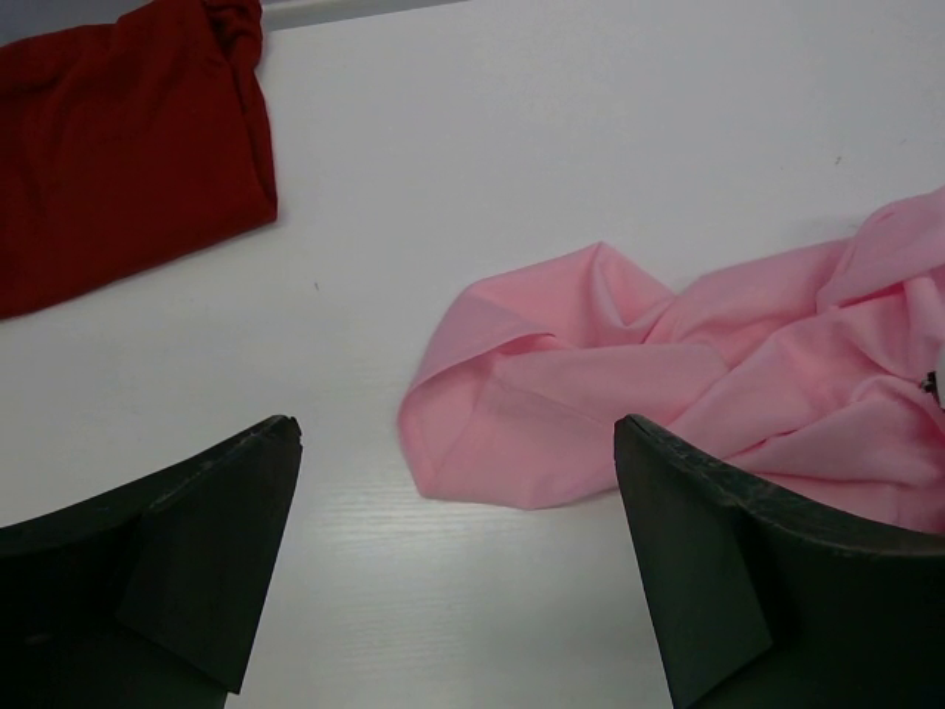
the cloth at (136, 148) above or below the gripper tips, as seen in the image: above
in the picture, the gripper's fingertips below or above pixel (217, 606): above
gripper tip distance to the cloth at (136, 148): 41.2 cm
